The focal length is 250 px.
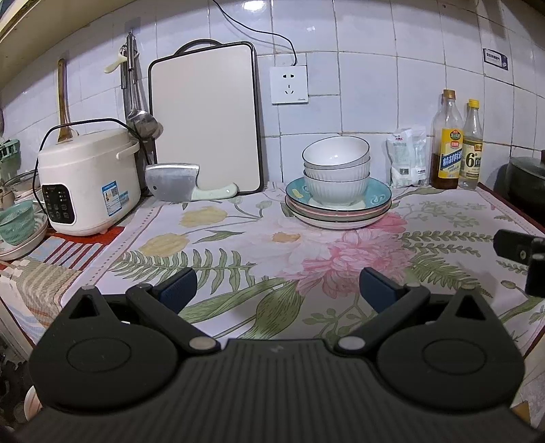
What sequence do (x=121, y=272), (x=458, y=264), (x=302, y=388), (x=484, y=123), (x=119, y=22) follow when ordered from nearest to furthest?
(x=302, y=388)
(x=458, y=264)
(x=121, y=272)
(x=119, y=22)
(x=484, y=123)

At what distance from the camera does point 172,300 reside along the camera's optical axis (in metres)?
0.108

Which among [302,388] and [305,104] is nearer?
[302,388]

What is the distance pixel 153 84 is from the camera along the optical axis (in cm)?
53.5

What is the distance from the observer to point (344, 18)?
464 mm

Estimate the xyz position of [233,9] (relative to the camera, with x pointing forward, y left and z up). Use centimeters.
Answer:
(46.8, 10.0, 49.5)

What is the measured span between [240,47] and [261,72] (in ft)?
0.266

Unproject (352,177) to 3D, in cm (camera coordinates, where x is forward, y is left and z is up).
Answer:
(39.4, -12.5, 5.6)

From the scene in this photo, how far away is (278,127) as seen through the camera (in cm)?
59.8

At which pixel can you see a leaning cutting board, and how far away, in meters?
[204, 119], 0.559 meters

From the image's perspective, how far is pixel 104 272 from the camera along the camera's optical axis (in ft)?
1.126

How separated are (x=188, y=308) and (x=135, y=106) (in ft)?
1.800

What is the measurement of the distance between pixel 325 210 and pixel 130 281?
32.0 centimetres

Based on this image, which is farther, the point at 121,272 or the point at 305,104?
the point at 305,104

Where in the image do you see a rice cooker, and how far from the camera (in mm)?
(87, 180), 405 mm

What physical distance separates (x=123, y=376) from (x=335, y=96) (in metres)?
0.628

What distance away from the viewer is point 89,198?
0.417 metres

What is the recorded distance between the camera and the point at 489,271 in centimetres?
26.8

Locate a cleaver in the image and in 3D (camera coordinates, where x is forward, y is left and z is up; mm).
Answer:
(180, 182), at (595, 233, 73)

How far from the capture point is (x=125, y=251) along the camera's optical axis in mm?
399
